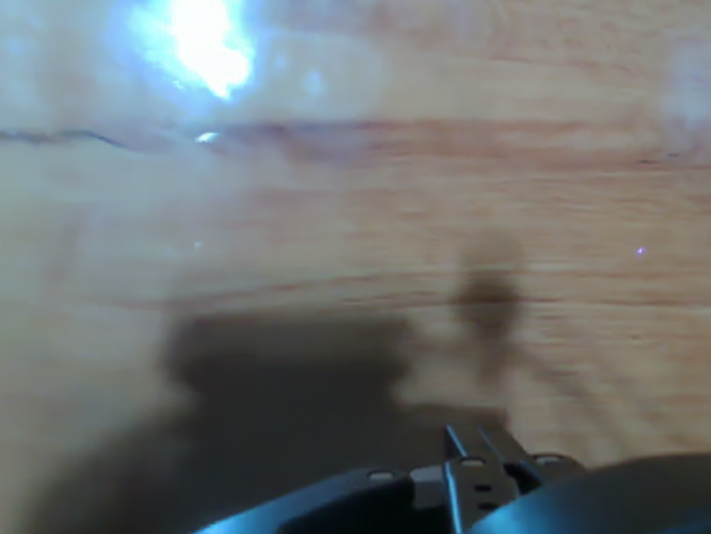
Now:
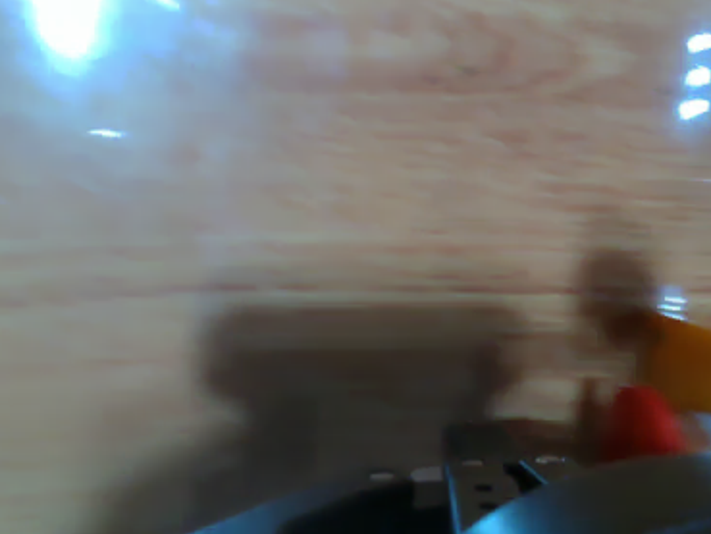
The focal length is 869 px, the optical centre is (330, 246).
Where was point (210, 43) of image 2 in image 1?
[506, 140]
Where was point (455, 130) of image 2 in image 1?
[661, 195]
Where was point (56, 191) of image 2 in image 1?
[405, 237]
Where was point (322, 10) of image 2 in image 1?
[578, 117]
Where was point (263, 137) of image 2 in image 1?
[535, 201]
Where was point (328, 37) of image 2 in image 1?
[581, 135]
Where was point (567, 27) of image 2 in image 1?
out of view
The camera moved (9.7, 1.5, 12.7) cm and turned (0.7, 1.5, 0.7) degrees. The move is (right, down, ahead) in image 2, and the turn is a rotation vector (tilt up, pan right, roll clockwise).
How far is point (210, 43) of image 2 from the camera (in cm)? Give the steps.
Same point in image 1: (506, 140)
Lens distortion: small
Corrected for the turn = (506, 140) rotated by (-0.7, -1.5, -0.7) degrees = (481, 149)
Disparity in x = 481 - 210 = 271 px
Pixels from centre = 481 - 330 = 151 px
Depth = (focal length · move right - pixels from centre · move ahead) / disparity = (869 · 9.7 - 151 · 12.7) / 271 = (8429.3 - 1917.7) / 271 = 6511.6 / 271 = 24.0 cm
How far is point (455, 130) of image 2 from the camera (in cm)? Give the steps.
Same point in image 1: (661, 195)
Lens distortion: small
Corrected for the turn = (661, 195) rotated by (-0.7, -1.5, -0.7) degrees = (634, 202)
Disparity in x = 634 - 455 = 179 px
Pixels from centre = 634 - 330 = 304 px
Depth = (focal length · move right - pixels from centre · move ahead) / disparity = (869 · 9.7 - 304 · 12.7) / 179 = (8429.3 - 3860.8) / 179 = 4568.5 / 179 = 25.5 cm
